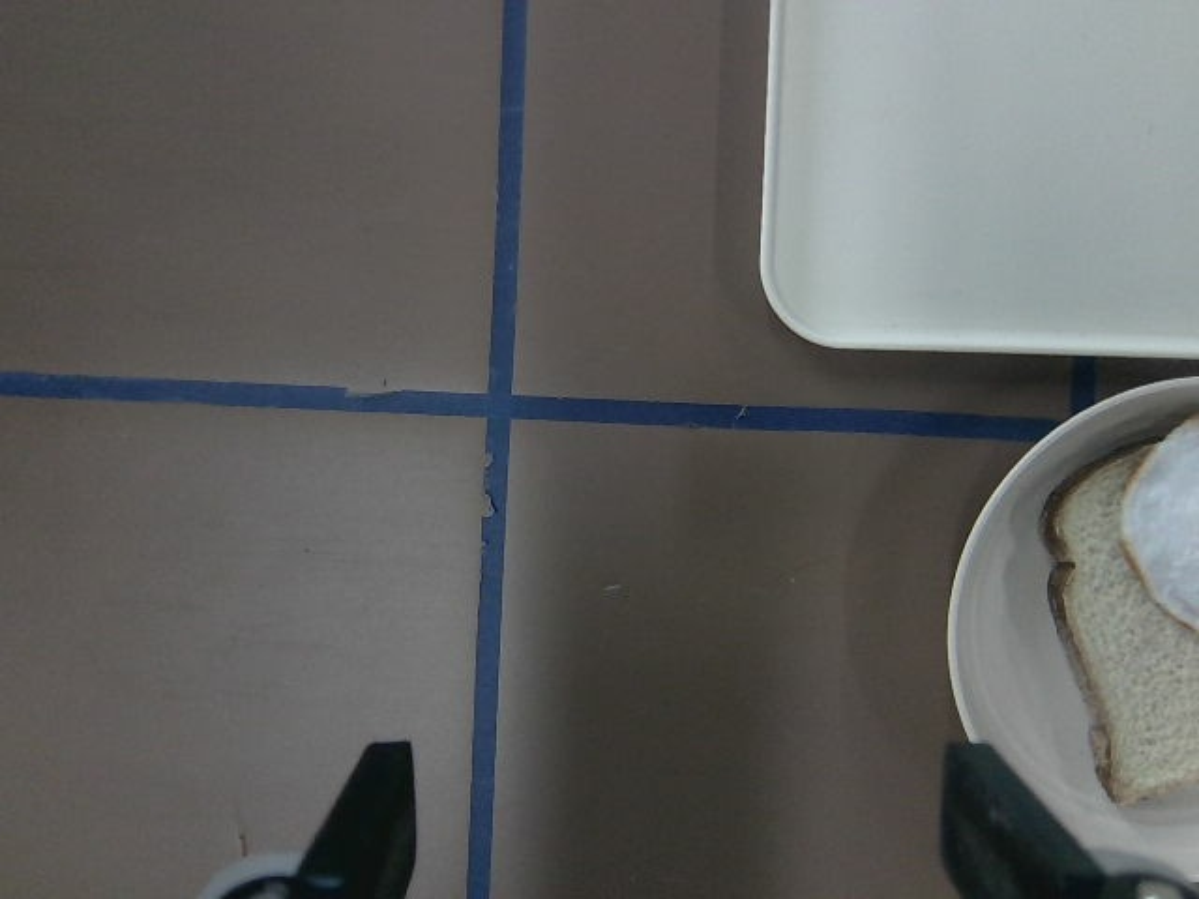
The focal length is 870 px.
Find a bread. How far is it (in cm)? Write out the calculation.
Location: (1134, 656)
Edge pixels: (1086, 468), (1167, 791)
Apparent span = sqrt((1167 - 1086)^2 + (791 - 468)^2) = 333 px
True span ≈ 13.4 cm
Distance from the camera = focal length * true span / apparent span = 870 * 13.4 / 333 = 35.0 cm
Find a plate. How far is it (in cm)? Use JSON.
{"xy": [1018, 697], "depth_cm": 35.7}
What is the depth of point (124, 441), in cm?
36.6
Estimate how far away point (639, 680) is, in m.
0.366
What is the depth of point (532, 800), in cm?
37.0
